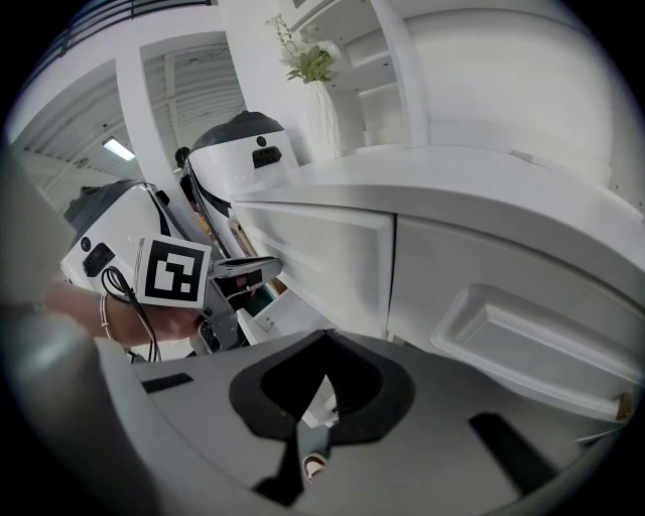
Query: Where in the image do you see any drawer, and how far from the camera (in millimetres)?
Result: (264,318), 467 millimeters
